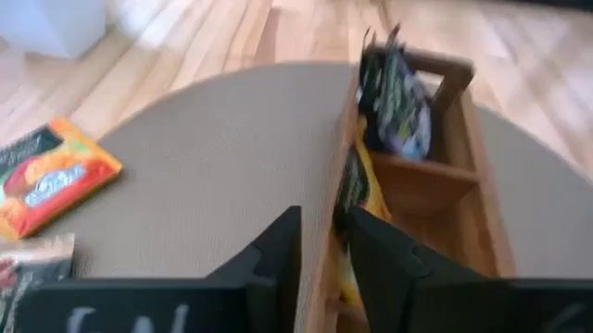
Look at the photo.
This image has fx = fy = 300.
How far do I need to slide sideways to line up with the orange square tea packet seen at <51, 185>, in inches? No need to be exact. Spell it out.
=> Left: six inches.
